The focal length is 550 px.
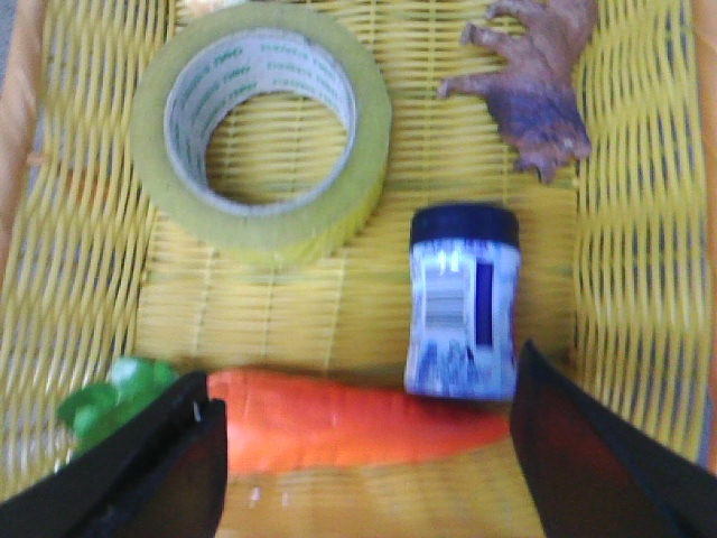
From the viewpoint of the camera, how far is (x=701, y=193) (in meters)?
0.221

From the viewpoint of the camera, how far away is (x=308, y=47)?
24.4 centimetres

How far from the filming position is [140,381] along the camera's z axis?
0.238 metres

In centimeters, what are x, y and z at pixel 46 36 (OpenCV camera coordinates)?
(-13.7, -9.7, 24.6)

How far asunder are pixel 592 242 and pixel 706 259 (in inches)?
2.19

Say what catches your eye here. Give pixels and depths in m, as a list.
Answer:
- orange carrot (348, 421): 0.227 m
- small dark-lidded jar (462, 304): 0.224 m

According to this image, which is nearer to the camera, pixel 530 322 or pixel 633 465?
pixel 633 465

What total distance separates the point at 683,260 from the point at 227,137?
21.8 cm

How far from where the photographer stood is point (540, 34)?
0.264 metres

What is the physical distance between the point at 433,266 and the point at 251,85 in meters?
0.130

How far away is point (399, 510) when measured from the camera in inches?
8.41

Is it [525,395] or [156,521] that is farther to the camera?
[525,395]

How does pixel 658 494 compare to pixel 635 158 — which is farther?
pixel 635 158

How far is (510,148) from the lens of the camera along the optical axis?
28.6cm

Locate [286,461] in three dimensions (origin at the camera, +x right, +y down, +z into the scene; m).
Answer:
(-0.027, 0.082, 0.221)

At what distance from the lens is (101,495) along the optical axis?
0.071m

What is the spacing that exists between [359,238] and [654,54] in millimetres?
156

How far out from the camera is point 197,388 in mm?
102
